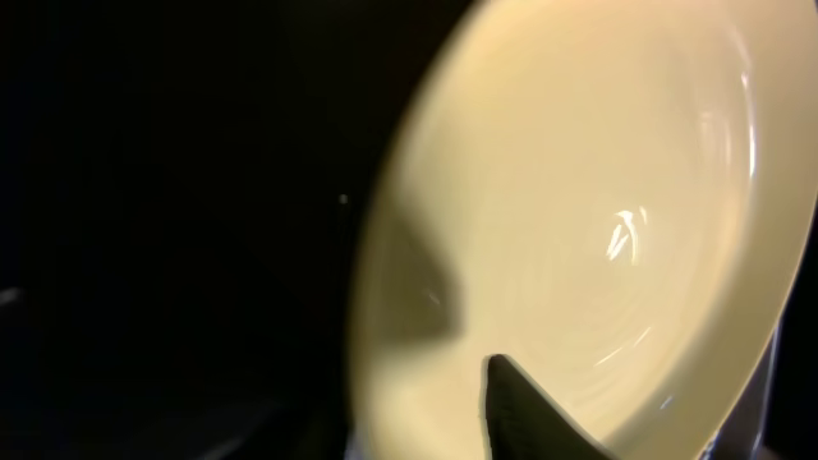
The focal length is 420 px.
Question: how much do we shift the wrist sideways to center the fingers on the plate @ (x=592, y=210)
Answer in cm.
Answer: 5.5 cm right

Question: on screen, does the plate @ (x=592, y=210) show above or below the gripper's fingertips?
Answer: above

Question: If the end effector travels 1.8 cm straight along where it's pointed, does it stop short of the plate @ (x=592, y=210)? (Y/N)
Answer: Y

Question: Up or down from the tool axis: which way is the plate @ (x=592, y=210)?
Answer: up

